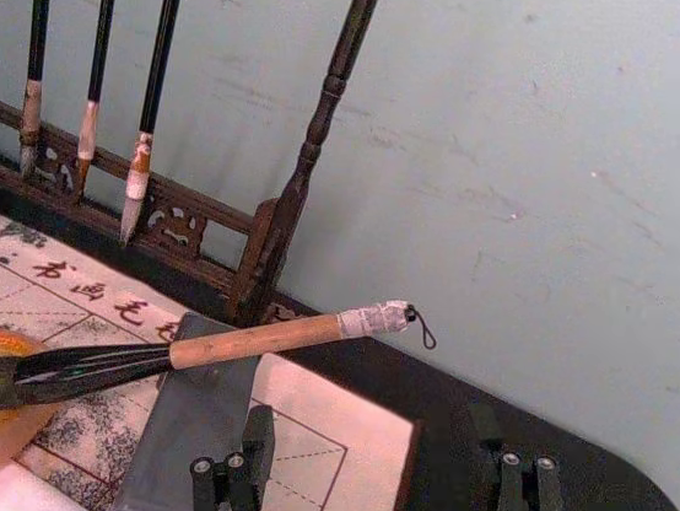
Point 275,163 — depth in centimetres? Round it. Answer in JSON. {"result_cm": 43}
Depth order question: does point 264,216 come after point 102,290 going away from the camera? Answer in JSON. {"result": false}
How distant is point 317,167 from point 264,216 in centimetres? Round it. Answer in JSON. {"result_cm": 12}
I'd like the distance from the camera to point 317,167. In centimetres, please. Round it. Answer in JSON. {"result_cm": 42}
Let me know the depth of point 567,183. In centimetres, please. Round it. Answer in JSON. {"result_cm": 36}
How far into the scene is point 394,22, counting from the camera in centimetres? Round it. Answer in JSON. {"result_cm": 36}
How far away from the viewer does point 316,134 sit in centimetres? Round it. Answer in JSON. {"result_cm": 29}
